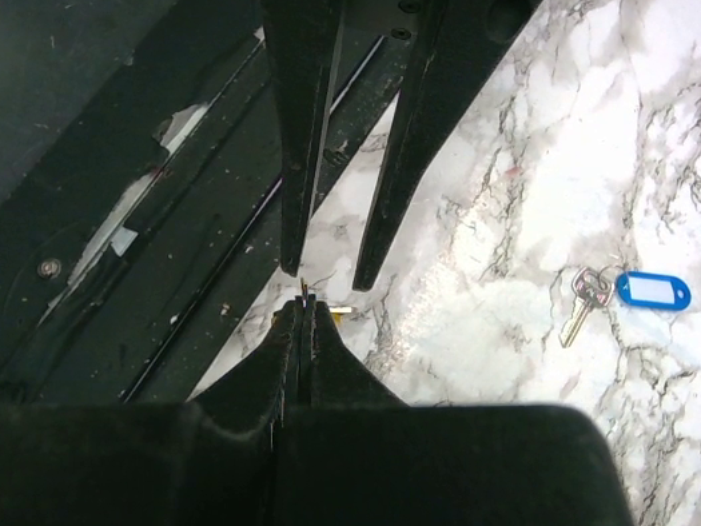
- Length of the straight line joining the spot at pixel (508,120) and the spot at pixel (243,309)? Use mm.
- 211 millimetres.
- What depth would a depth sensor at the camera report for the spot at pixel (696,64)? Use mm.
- 381 millimetres.
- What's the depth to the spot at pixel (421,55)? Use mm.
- 109 millimetres.
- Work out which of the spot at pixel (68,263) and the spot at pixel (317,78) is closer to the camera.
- The spot at pixel (317,78).
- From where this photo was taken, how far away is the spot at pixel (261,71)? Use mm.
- 332 millimetres.
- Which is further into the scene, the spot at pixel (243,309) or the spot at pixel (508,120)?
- The spot at pixel (508,120).
